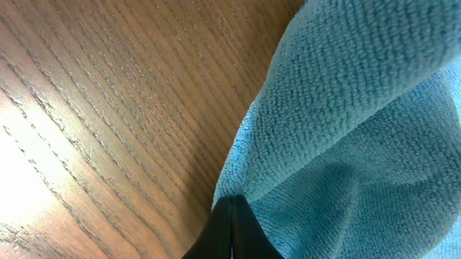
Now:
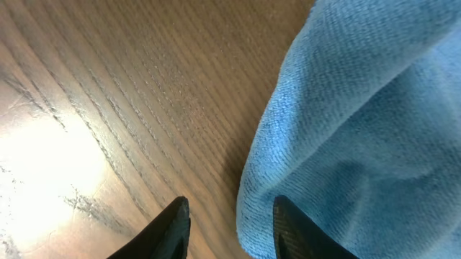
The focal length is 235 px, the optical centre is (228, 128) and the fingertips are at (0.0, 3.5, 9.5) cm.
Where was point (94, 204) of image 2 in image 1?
[22, 232]
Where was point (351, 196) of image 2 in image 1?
[340, 203]
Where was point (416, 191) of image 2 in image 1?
[411, 199]
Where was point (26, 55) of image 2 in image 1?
out of view
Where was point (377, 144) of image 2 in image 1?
[370, 147]
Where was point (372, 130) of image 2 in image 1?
[365, 131]
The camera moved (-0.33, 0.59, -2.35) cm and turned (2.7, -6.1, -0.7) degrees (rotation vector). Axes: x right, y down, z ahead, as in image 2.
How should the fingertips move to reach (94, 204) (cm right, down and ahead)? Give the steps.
Same point in image 1: (22, 232)
Lens distortion: small
Without the rotation = (22, 232) rotated by (-2.7, 6.1, 0.7) degrees = (58, 234)
Parallax in x = 58 - 94 = -36 px
Pixels from centre = 58 - 228 = -170 px
Depth = (focal length * move right - pixels from centre * move ahead) / parallax = (235 * (-0.33) - (-170) * (-2.35)) / (-36) = (-77.55 - 399.5) / (-36) = -477.05 / (-36) = 13.3 cm
Right of the camera ≈ -7.7 cm
Down from the camera ≈ 4.4 cm
From the fingertips = (right, down, depth) - fingertips = (-7.7, 4.4, 13.3) - (0.0, 3.5, 9.5) = (-7.7, 0.9, 3.8) cm
Between the fingers? no
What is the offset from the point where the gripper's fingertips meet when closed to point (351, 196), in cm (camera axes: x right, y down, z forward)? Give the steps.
Same point in image 1: (340, 203)
Lens distortion: small
Without the rotation = (340, 203) rotated by (-2.7, 6.1, 0.7) degrees = (374, 222)
Parallax in y = 222 - 196 = 26 px
Pixels from centre = 222 - 128 = 94 px
Depth = (focal length * move down - pixels from centre * move ahead) / parallax = (235 * 0.59 - 94 * (-2.35)) / 26 = (138.65 - (-220.9)) / 26 = 359.55 / 26 = 13.8 cm
Right of the camera = (x - centre x) * depth / focal length = (351 - 228) * 13.8 / 235 = 7.2 cm
Down from the camera = (y - centre y) * depth / focal length = (196 - 128) * 13.8 / 235 = 4.0 cm
From the fingertips = (right, down, depth) - fingertips = (7.2, 4.0, 13.8) - (0.0, 3.5, 9.5) = (7.2, 0.5, 4.3) cm
Between the fingers? no
